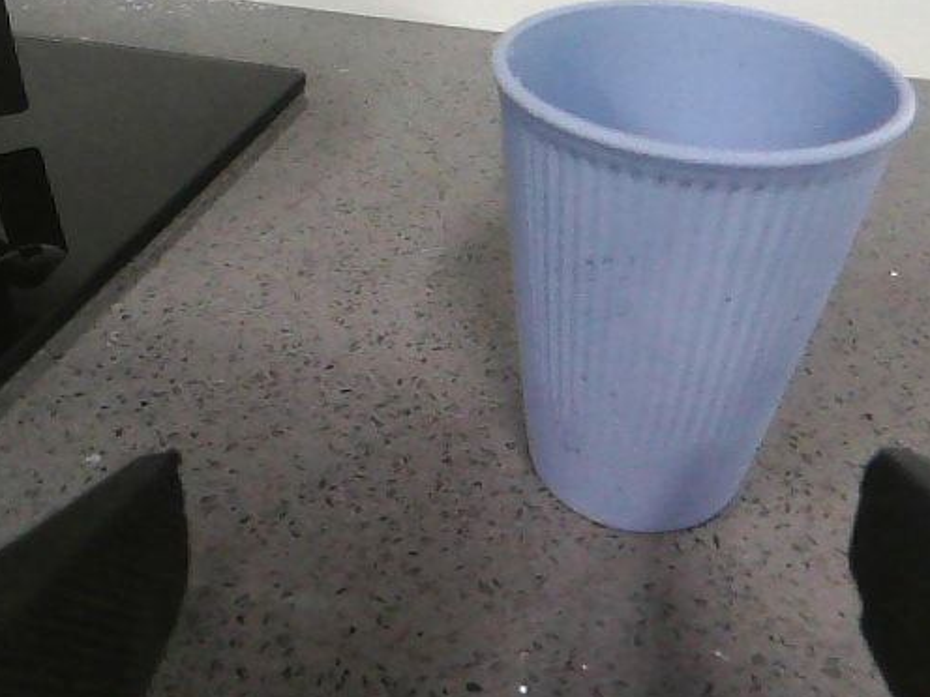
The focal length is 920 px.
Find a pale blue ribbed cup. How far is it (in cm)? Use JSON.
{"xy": [672, 242], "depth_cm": 16.2}
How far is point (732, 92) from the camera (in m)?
0.22
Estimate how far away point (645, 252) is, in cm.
16.5
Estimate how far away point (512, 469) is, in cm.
23.3
